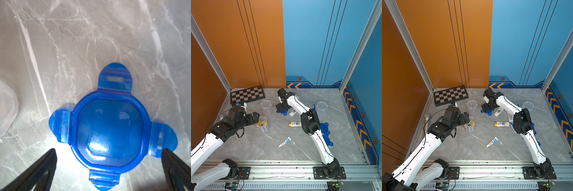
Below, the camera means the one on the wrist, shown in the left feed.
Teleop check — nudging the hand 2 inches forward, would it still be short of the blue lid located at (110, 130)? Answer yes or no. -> No
